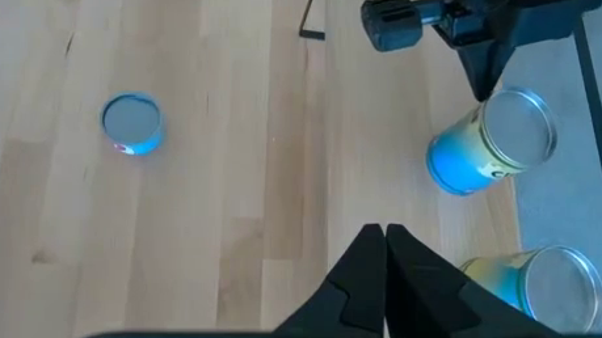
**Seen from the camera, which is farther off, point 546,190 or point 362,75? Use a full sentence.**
From the camera's viewpoint, the farther of point 546,190 and point 362,75 is point 546,190.

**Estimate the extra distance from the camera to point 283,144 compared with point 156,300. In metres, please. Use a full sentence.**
Compared with point 156,300, point 283,144 is farther from the lens by 0.079 m.

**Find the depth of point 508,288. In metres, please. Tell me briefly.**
Judging by eye, point 508,288 is 0.299 m from the camera.

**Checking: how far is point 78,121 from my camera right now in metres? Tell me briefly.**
Along the camera's viewing axis, point 78,121 is 0.505 m out.

